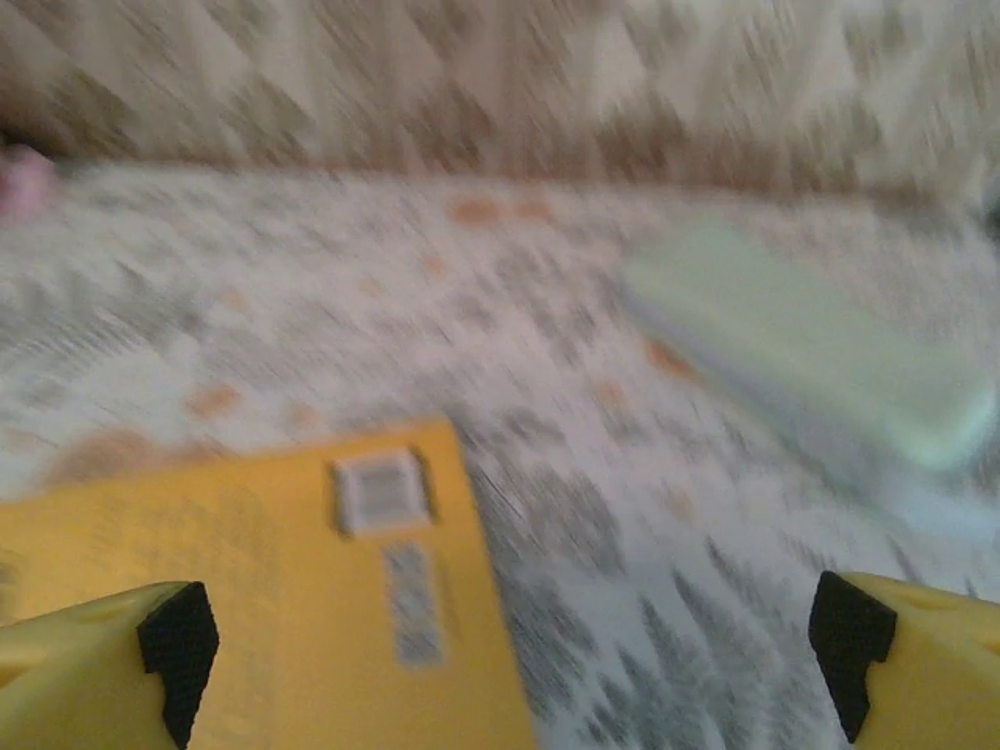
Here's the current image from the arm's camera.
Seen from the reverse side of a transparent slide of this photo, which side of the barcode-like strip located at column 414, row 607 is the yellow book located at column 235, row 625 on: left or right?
right

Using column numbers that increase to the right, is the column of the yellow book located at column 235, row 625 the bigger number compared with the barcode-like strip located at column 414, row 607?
no

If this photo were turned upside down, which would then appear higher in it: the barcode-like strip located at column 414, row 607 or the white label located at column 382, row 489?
the barcode-like strip

